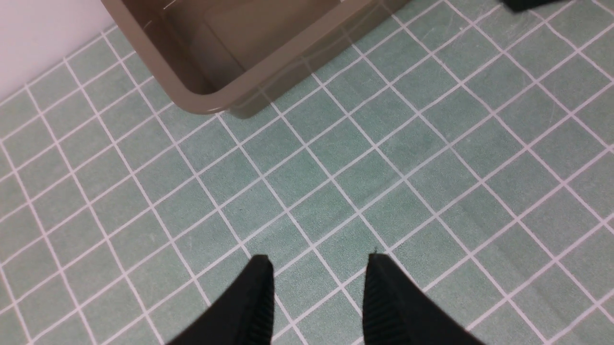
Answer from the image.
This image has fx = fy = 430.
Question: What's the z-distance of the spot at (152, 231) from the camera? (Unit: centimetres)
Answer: Depth: 38.6 cm.

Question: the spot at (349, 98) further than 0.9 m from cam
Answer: no

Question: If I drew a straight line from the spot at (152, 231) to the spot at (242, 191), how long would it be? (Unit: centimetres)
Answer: Best guess: 8.7 cm.

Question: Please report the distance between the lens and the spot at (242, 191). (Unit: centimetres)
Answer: Close to 38.6 cm.

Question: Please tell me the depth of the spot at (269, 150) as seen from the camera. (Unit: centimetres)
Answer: Its depth is about 39.5 cm.

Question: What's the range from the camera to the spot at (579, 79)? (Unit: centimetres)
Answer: It's 37.4 cm away.

